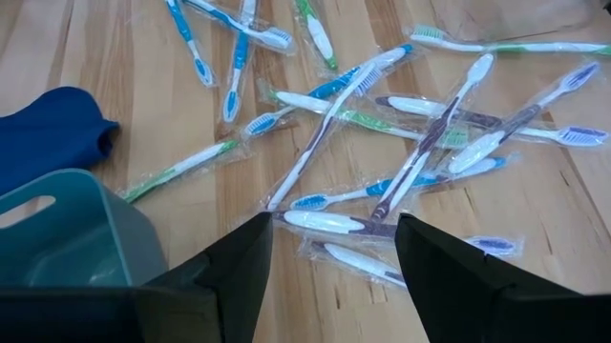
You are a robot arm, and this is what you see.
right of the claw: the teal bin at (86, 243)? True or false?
false
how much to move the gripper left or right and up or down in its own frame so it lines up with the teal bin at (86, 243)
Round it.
0.21 meters left and 0.10 meters down
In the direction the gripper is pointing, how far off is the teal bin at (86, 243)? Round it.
0.14 meters
